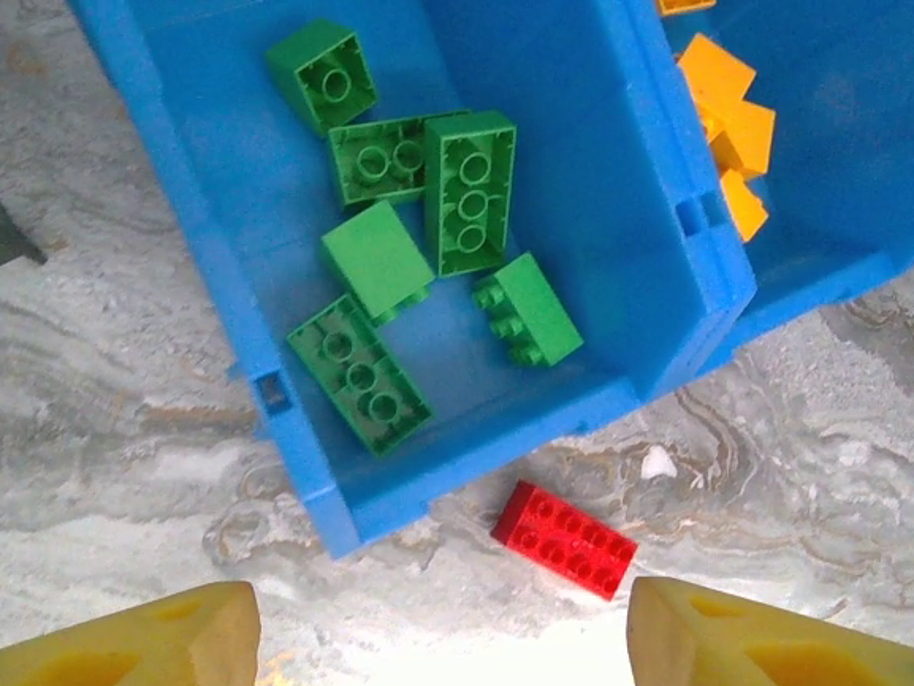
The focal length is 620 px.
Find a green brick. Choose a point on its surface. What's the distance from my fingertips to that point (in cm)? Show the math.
Where the fingertips would meet: at (441, 615), depth ≈ 9.3 cm
Green brick: at (528, 317), depth ≈ 26.9 cm
Ahead = object depth - fingertip depth = 26.9 - 9.3 = 17.6 cm
Right of the fingertips ≈ 4.0 cm
Down from the fingertips ≈ -6.2 cm
Total distance = √(ahead² + right² + down²) = √(17.6² + 4.0² + (-6.2)²) = 19.1 cm
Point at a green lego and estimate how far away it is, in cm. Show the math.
Location: (320, 75)
Edges: (287, 99), (362, 51)
Apparent size = √((362 - 287)² + (99 - 51)²) = 89 px
Physical size ≈ 3.7 cm
Distance = focal length × physical size / apparent size = 620 × 3.7 / 89 = 25.8 cm
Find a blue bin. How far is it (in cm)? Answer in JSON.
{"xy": [620, 213], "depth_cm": 22.3}
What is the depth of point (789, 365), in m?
0.35
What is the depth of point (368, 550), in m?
0.29
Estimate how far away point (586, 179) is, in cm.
23.5
